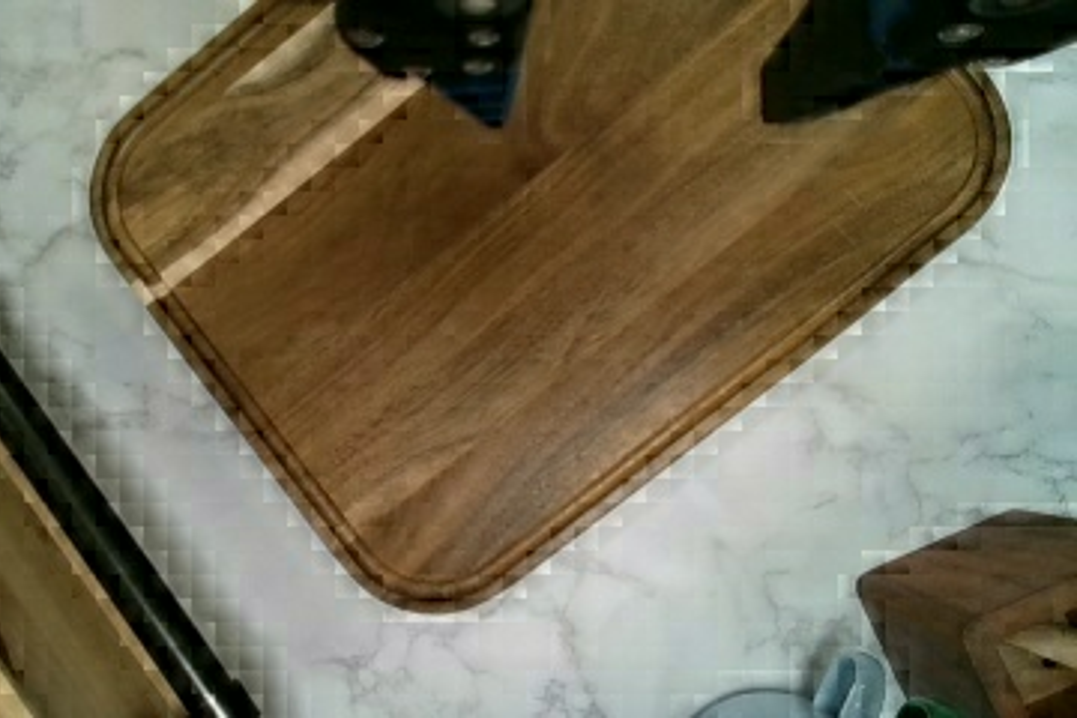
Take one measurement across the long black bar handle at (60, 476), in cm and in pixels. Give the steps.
Real size ≈ 1.9 cm
Edge pixels: (39, 491), (78, 464)
Size in the image = √((78 - 39)² + (491 - 464)²) = 47 px
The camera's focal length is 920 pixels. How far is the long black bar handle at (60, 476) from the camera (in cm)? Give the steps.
Depth = focal length · real size / size in the image = 920 · 1.9 / 47 = 37.2 cm
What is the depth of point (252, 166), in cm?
47.3
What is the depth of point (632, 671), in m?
0.448
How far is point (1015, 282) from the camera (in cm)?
44.2
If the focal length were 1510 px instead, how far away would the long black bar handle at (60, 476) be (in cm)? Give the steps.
Depth = focal length · real size / size in the image = 1510 · 1.9 / 47 = 61.0 cm
